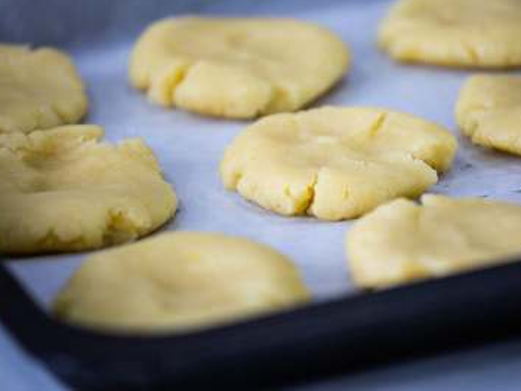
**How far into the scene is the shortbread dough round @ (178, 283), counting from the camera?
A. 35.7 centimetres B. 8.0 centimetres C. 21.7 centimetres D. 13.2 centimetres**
A

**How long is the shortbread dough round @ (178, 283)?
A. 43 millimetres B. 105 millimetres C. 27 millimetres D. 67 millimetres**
D

